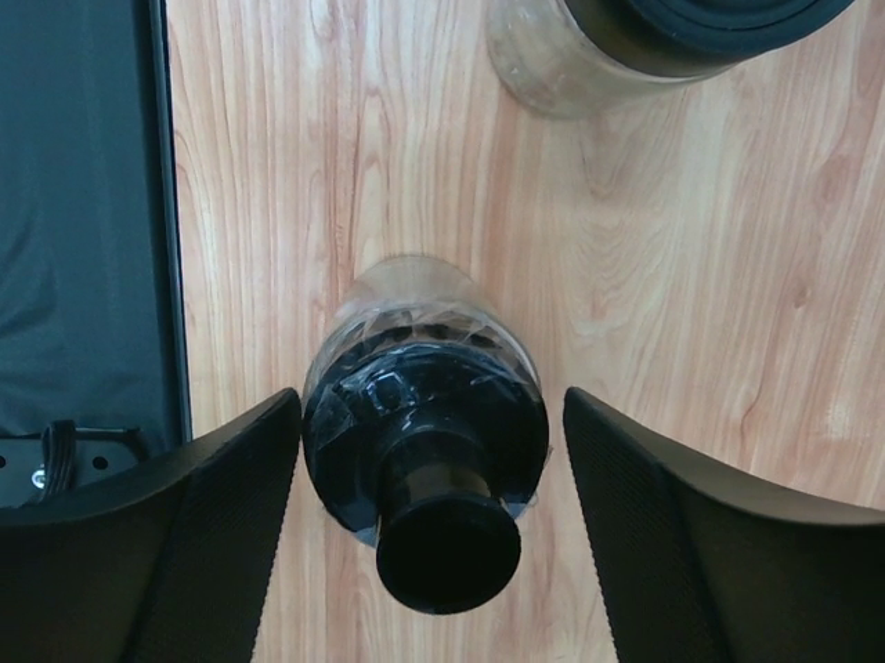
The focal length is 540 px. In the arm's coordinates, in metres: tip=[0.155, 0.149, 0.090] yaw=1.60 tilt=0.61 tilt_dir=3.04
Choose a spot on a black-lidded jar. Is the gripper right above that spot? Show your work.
Black-lidded jar: at (425, 415)
Going straight down, the gripper lands at: (432, 402)
Gap right in the image ≈ -0.004 m
Gap up in the image ≈ 0.012 m (as if seen from straight overhead; perspective puts the point's pixel below the landing spot)
Image right, in the arm's axes = (cos(yaw), sin(yaw)) = (cos(1.60), sin(1.60)) = (-0.029, 1.000)
Image up, in the arm's axes = (-sin(yaw), cos(yaw)) = (-1.000, -0.029)
Move = gap right × image right + gap up × image up = -0.004 × (-0.029, 1.000) + 0.012 × (-1.000, -0.029) = (-0.012, -0.004) m
Target = tip + move = (0.155, 0.149) + (-0.012, -0.004) = (0.143, 0.145) m
Length of the move = √((-0.012)² + (-0.004)²) = 0.013 m
Lined up (within 0.02 m)? 0.013 < 0.02, so yes
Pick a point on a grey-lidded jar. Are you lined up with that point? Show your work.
Grey-lidded jar: at (573, 58)
Going straight down, the gripper lands at: (432, 402)
Gap right in the image ≈ 0.037 m
Gap up in the image ≈ 0.089 m
Image right, in the arm's axes = (cos(yaw), sin(yaw)) = (cos(1.60), sin(1.60)) = (-0.029, 1.000)
Image up, in the arm's axes = (-sin(yaw), cos(yaw)) = (-1.000, -0.029)
Move = gap right × image right + gap up × image up = 0.037 × (-0.029, 1.000) + 0.089 × (-1.000, -0.029) = (-0.090, 0.034) m
Target = tip + move = (0.155, 0.149) + (-0.090, 0.034) = (0.065, 0.183) m
Length of the move = √((-0.090)² + 0.034²) = 0.096 m
Lined up (within 0.02 m)? 0.096 ≥ 0.02, so no
